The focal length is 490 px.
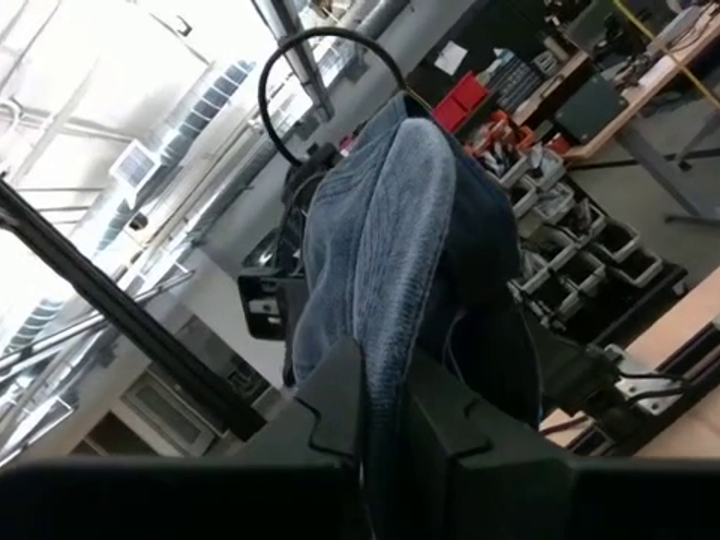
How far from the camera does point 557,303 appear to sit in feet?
7.712

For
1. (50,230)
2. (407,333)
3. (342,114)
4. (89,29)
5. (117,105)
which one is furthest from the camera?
(342,114)

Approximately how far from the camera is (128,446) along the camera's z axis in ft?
16.838

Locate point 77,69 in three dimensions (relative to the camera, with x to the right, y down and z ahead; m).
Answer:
(-1.841, -1.304, 2.972)

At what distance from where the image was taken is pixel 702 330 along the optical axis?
0.718 metres

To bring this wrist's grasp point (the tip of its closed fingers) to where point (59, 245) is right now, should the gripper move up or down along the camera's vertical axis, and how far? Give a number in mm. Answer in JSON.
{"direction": "up", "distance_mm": 53}

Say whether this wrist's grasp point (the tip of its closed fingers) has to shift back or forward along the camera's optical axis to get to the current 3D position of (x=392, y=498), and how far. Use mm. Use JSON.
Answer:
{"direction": "back", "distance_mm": 27}

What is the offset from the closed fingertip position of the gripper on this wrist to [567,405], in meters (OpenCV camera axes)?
(0.275, 0.163, 0.558)

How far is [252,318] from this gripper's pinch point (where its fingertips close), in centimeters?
26.9

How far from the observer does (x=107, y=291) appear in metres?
0.640

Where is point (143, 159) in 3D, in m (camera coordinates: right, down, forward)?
(-1.919, -0.974, 4.104)

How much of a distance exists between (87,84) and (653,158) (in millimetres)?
3463

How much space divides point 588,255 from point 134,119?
3.507m

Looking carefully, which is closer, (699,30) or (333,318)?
(333,318)

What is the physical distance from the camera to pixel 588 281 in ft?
7.708

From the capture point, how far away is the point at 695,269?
7.871 ft

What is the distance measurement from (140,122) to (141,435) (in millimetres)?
3395

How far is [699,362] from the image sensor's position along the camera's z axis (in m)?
0.687

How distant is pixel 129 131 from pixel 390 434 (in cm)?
445.4

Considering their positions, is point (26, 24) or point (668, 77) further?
point (26, 24)

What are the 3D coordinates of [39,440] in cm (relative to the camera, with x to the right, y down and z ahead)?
(-354.0, 188.4, 498.6)

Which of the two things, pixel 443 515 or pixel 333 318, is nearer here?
pixel 443 515

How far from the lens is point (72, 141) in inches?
133.58

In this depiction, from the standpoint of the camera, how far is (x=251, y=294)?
1.171 feet

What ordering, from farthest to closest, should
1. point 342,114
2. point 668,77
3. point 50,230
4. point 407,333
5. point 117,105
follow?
point 342,114 > point 117,105 > point 668,77 > point 50,230 > point 407,333

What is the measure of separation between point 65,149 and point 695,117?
4.335 m

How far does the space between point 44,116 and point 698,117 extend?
13.926ft
